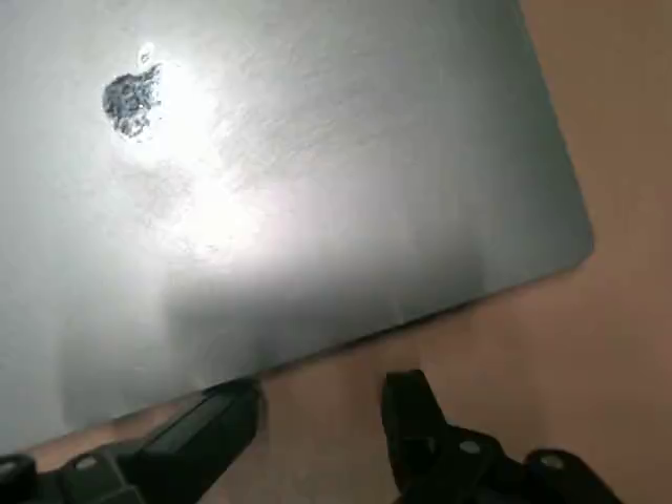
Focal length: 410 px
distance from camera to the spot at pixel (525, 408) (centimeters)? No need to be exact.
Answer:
Roughly 15 cm.
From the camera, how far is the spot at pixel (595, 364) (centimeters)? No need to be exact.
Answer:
Roughly 15 cm.
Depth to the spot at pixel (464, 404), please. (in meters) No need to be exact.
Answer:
Roughly 0.15 m.
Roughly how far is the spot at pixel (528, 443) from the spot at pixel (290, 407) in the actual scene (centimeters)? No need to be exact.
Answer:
Roughly 9 cm.
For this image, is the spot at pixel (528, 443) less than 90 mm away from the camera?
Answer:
No.
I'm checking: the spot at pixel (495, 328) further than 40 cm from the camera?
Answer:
No.
